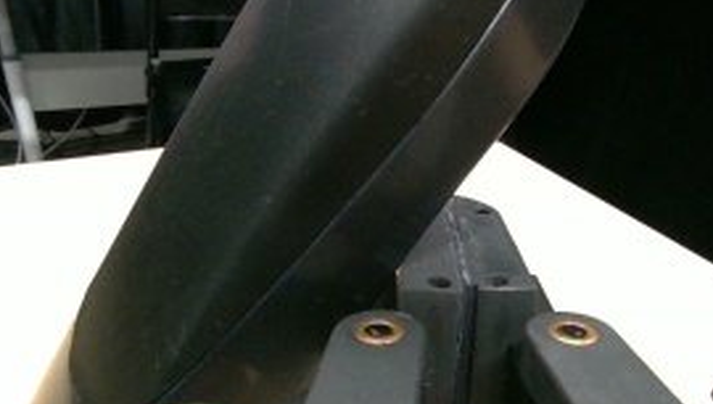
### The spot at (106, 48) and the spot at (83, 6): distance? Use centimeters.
About 14.0 centimeters

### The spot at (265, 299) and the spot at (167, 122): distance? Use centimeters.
About 119.0 centimeters

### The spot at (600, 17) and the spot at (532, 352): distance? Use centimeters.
About 128.6 centimeters

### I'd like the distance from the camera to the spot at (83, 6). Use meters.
About 1.971 meters

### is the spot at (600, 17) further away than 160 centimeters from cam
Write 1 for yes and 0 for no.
0

